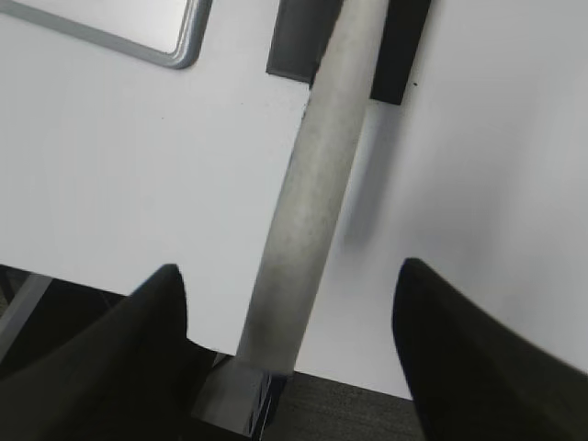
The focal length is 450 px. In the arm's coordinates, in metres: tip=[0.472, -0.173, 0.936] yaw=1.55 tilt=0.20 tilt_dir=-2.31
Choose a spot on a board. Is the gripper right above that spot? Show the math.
Board: at (174, 50)
Going straight down, the gripper lands at: (293, 291)
Gap right in the picture ~ -0.086 m
Gap up in the picture ~ 0.066 m
Picture right, in the arm's axes = (cos(yaw), sin(yaw)) = (cos(1.55), sin(1.55)) = (0.021, 1.000)
Picture up, in the arm's axes = (-sin(yaw), cos(yaw)) = (-1.000, 0.021)
Move = gap right * picture right + gap up * picture up = -0.086 * (0.021, 1.000) + 0.066 * (-1.000, 0.021) = (-0.068, -0.085) m
New position = tip + move = (0.472, -0.173) + (-0.068, -0.085) = (0.404, -0.258) m
Distance to move = sqrt((-0.068)**2 + (-0.085)**2) = 0.109 m
Lined up (within 0.02 m)? 0.109 >= 0.02, so no
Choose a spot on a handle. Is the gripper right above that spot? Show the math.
Handle: at (309, 197)
Going straight down, the gripper lands at: (293, 291)
Gap right in the picture ~ 0.003 m
Gap up in the picture ~ 0.026 m
Picture right, in the arm's axes = (cos(yaw), sin(yaw)) = (cos(1.55), sin(1.55)) = (0.021, 1.000)
Picture up, in the arm's axes = (-sin(yaw), cos(yaw)) = (-1.000, 0.021)
Move = gap right * picture right + gap up * picture up = 0.003 * (0.021, 1.000) + 0.026 * (-1.000, 0.021) = (-0.026, 0.004) m
New position = tip + move = (0.472, -0.173) + (-0.026, 0.004) = (0.446, -0.169) m
Distance to move = sqrt((-0.026)**2 + 0.004**2) = 0.026 m
Lined up (within 0.02 m)? 0.026 >= 0.02, so no
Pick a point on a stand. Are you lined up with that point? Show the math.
Stand: at (303, 36)
Going straight down, the gripper lands at: (293, 291)
Gap right in the picture ~ -0.015 m, after correcting for the viewing angle (in raw pixels, the point is right of the landing spot)
Gap up in the picture ~ 0.075 m
Picture right, in the arm's axes = (cos(yaw), sin(yaw)) = (cos(1.55), sin(1.55)) = (0.021, 1.000)
Picture up, in the arm's axes = (-sin(yaw), cos(yaw)) = (-1.000, 0.021)
Move = gap right * picture right + gap up * picture up = -0.015 * (0.021, 1.000) + 0.075 * (-1.000, 0.021) = (-0.075, -0.013) m
New position = tip + move = (0.472, -0.173) + (-0.075, -0.013) = (0.397, -0.186) m
Distance to move = sqrt((-0.075)**2 + (-0.013)**2) = 0.076 m
Lined up (within 0.02 m)? 0.076 >= 0.02, so no
